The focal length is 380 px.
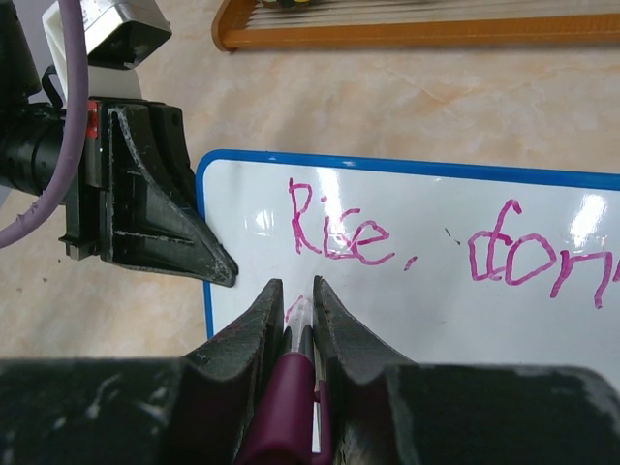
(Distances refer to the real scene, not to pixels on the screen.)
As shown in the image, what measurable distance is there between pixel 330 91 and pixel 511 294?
302 mm

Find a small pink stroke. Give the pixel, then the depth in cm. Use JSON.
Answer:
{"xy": [293, 306], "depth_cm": 22.7}

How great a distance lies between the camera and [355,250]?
0.650 ft

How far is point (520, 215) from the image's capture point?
6.19 inches

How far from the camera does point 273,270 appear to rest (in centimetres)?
22.7

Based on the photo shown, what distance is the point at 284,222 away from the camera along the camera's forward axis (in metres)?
0.214

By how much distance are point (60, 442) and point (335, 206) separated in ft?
0.571

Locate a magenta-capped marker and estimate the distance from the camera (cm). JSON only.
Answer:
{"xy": [291, 387], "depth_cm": 7.9}

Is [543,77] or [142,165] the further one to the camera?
[543,77]

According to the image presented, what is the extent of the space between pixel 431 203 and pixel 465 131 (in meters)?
0.189

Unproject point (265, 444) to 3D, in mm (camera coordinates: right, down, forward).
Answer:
(-7, 34, 61)

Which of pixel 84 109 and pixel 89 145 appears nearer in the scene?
pixel 84 109

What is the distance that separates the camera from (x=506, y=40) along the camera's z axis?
32.4 cm

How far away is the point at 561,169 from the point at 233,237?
25.1 centimetres

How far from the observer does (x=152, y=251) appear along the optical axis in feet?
0.806

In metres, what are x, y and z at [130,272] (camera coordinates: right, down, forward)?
(-0.197, 0.040, 0.413)

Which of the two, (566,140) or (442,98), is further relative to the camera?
(442,98)

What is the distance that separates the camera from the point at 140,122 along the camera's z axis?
0.724 ft

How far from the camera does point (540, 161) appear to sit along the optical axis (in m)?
0.296
